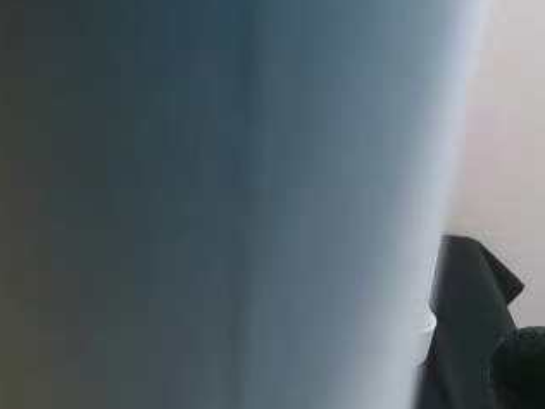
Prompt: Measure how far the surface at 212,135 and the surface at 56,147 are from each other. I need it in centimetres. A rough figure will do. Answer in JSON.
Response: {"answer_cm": 2}

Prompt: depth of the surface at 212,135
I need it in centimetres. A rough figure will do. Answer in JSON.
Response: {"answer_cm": 10}

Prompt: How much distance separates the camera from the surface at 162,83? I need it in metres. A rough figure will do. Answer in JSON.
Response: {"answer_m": 0.09}

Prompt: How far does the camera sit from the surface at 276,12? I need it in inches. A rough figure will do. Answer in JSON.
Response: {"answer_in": 5}

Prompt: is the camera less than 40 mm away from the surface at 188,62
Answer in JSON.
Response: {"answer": false}

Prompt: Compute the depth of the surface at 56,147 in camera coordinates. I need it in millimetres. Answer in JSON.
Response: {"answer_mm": 84}

